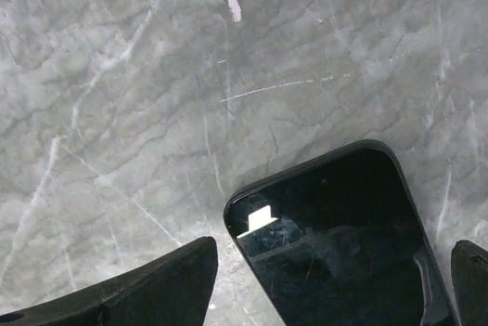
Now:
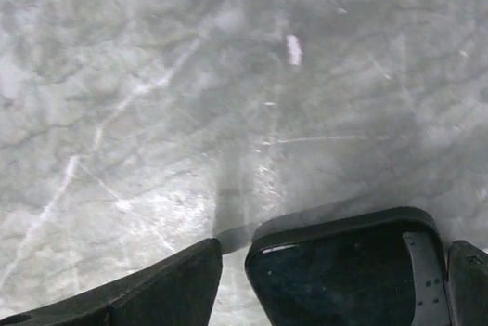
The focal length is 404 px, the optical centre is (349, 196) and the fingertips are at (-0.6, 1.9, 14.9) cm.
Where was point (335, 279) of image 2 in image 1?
[309, 218]
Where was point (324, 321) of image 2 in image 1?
[307, 269]
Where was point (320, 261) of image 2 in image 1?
[291, 202]
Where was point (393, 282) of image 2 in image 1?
[365, 216]
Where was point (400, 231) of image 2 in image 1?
[362, 161]
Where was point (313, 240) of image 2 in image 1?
[281, 181]
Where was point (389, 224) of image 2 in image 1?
[350, 154]
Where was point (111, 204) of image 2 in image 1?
[93, 181]
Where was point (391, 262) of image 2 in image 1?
[358, 193]
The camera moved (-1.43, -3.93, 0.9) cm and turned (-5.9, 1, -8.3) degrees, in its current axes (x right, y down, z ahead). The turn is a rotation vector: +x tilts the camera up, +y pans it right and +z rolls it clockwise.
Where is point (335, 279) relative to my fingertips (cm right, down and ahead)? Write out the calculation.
Same point in image 1: (309, 218)
Lens distortion: small
With the camera's turn undone = (309, 218) rotated by (5.9, -1, 8.3) degrees = (302, 170)
Shift in y = 170 - 279 = -109 px
Pixels from centre = 170 - 196 = -26 px
Depth = (focal length × move down - pixels from centre × move ahead) / shift = (404 × (-3.93) - (-26) × 0.9) / (-109) = (-1587.72 - (-23.4)) / (-109) = -1564.32 / (-109) = 14.4 cm
Right of the camera = (x - centre x) × depth / focal length = (335 - 349) × 14.4 / 404 = -0.5 cm
Down from the camera = (y - centre y) × depth / focal length = (279 - 196) × 14.4 / 404 = 3.0 cm
Offset = (right, down, depth) - fingertips = (-0.5, 3.0, 14.4) - (-0.6, 1.9, 14.9) = (0.1, 1.1, -0.5) cm
Between the fingers? yes
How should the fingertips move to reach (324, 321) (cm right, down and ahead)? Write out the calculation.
Same point in image 1: (307, 269)
Lens distortion: small
With the camera's turn undone = (307, 269) rotated by (5.9, -1, 8.3) degrees = (293, 220)
Shift in y = 220 - 321 = -101 px
Pixels from centre = 220 - 196 = 24 px
Depth = (focal length × move down - pixels from centre × move ahead) / shift = (404 × (-3.93) - 24 × 0.9) / (-101) = (-1587.72 - 21.6) / (-101) = -1609.32 / (-101) = 15.9 cm
Right of the camera = (x - centre x) × depth / focal length = (324 - 349) × 15.9 / 404 = -1.0 cm
Down from the camera = (y - centre y) × depth / focal length = (321 - 196) × 15.9 / 404 = 4.9 cm
Offset = (right, down, depth) - fingertips = (-1.0, 4.9, 15.9) - (-0.6, 1.9, 14.9) = (-0.4, 3.0, 1.0) cm
Between the fingers? no
